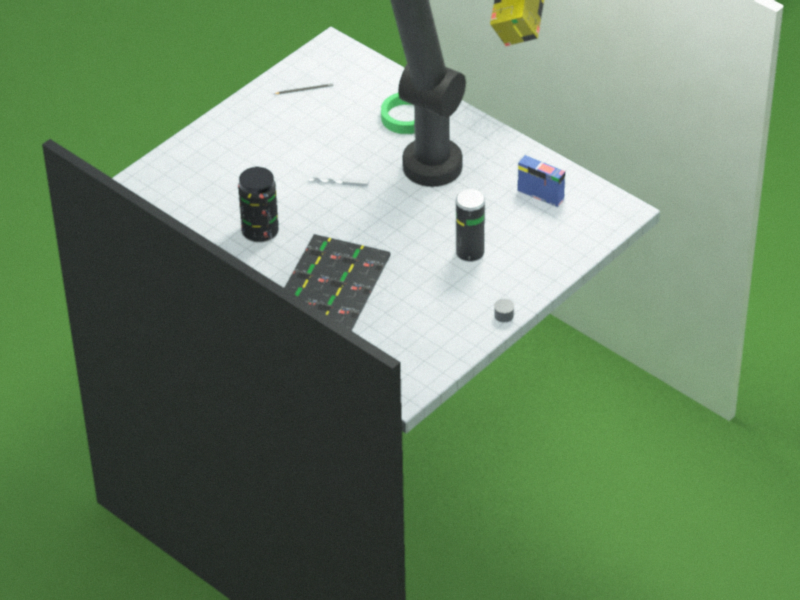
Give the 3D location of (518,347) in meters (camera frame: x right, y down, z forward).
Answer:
(0.259, 0.104, 5.426)

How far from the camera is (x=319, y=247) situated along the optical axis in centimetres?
446.8

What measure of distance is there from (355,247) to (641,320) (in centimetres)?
101.8

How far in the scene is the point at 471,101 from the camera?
5273 millimetres

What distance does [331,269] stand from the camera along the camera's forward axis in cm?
442.7

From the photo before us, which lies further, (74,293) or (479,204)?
(74,293)

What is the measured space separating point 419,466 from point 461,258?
853 mm

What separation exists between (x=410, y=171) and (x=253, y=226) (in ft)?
1.070

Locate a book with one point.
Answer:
[337,277]

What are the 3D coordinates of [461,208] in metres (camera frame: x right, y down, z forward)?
(0.108, -0.161, 4.361)

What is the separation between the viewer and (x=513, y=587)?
4952 mm

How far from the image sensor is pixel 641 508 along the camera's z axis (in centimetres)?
509.4

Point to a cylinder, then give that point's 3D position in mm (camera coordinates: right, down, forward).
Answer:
(504, 310), at (182, 18, 4327)

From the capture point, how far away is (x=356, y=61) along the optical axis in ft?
15.941

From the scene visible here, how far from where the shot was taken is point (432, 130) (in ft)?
14.840

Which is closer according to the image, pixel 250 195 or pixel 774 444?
pixel 250 195

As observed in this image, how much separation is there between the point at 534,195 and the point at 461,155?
159 millimetres

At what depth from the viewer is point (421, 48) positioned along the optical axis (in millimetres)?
4344

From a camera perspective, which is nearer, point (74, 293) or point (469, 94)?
point (74, 293)
